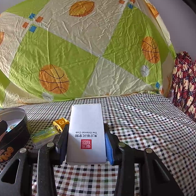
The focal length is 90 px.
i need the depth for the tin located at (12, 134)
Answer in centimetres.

Close to 17.4 centimetres.

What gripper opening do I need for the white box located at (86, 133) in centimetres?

I'd say 4.0 centimetres.

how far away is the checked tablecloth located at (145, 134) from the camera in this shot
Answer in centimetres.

Its depth is about 20.7 centimetres.

